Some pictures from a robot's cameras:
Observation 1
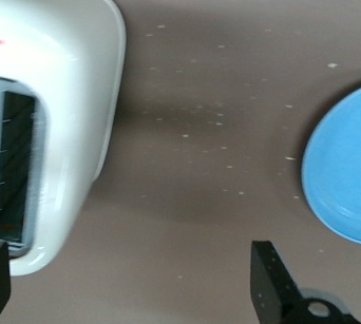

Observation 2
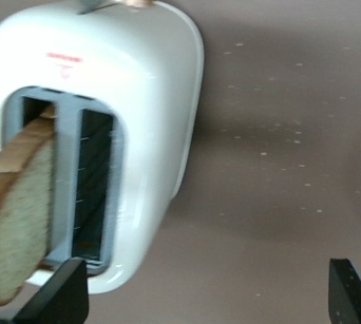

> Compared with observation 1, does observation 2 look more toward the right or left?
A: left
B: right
A
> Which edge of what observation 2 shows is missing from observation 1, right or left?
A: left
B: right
A
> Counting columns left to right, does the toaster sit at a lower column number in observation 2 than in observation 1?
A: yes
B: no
B
